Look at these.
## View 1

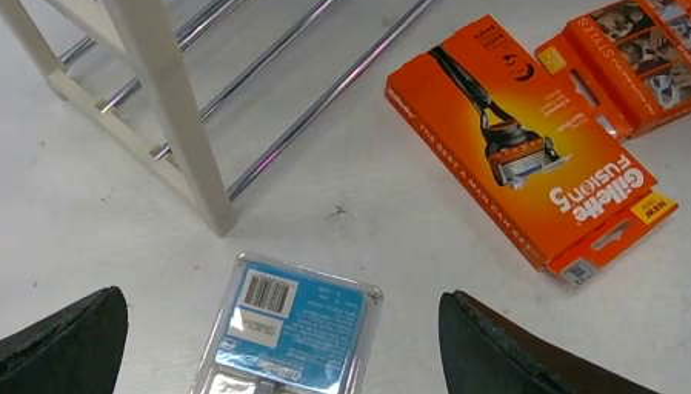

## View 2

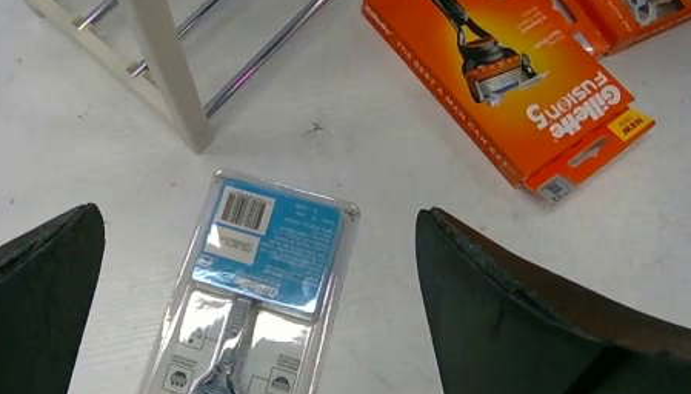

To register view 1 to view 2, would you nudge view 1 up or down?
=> up
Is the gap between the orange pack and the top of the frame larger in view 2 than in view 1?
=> no
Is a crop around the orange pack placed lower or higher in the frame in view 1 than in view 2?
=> lower
